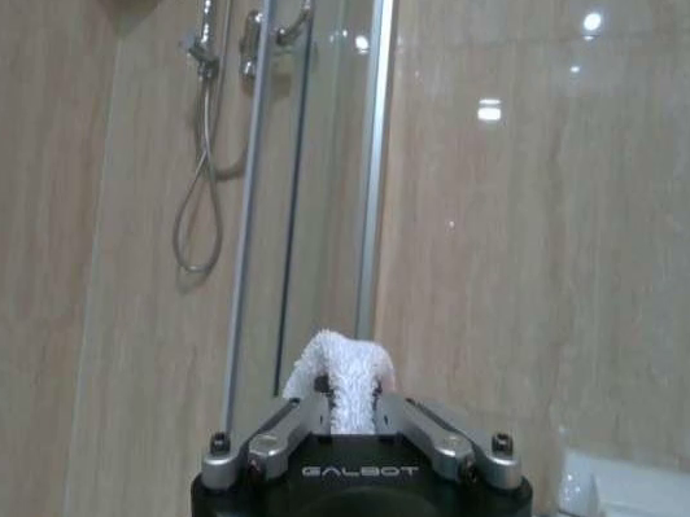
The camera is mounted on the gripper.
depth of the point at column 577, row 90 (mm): 789
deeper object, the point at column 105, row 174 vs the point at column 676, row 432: point at column 105, row 174
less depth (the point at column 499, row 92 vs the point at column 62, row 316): point at column 499, row 92
